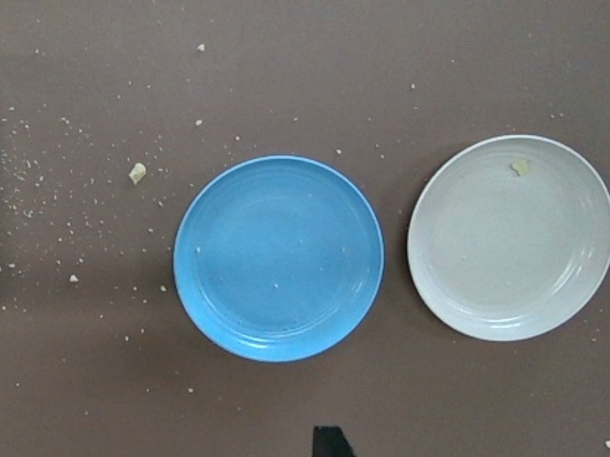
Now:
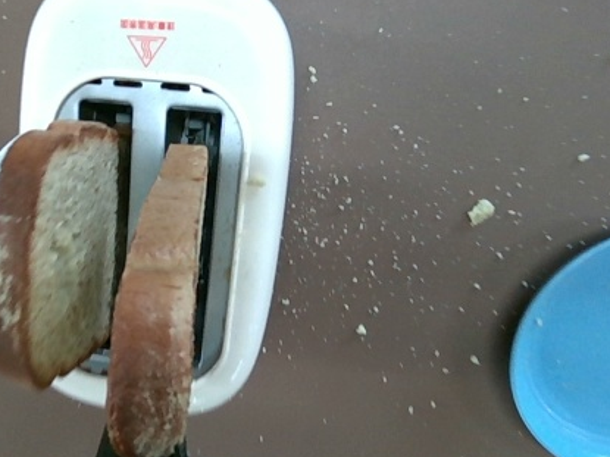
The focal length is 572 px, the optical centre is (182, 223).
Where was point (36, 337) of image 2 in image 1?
out of view
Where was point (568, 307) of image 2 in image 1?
[214, 234]
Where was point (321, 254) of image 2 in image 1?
[30, 224]
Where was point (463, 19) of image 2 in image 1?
[92, 36]
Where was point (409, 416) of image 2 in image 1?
[126, 344]
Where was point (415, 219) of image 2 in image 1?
[93, 186]
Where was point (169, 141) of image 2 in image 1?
out of view
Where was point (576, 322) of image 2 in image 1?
[224, 245]
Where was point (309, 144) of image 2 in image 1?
[4, 140]
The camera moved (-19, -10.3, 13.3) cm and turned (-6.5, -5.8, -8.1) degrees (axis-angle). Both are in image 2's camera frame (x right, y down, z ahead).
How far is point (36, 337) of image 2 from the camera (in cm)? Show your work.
In image 1: out of view, so can't triangulate
Depth by eye ≈ 20.8 cm
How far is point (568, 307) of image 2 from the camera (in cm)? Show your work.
In image 1: (214, 234)
Lens distortion: small
Without the rotation = (214, 234) rotated by (6.5, 5.8, 8.1) degrees = (275, 177)
Parallax in x = 275 − 568 = -293 px
Pixels from centre = 275 − 182 = 93 px
Depth = (focal length × move right − pixels from centre × move ahead) ÷ parallax = (572 × (-19) − 93 × 13.3) ÷ (-293) = (-10868 − 1236.9) ÷ (-293) = -12104.9 ÷ (-293) = 41.3 cm
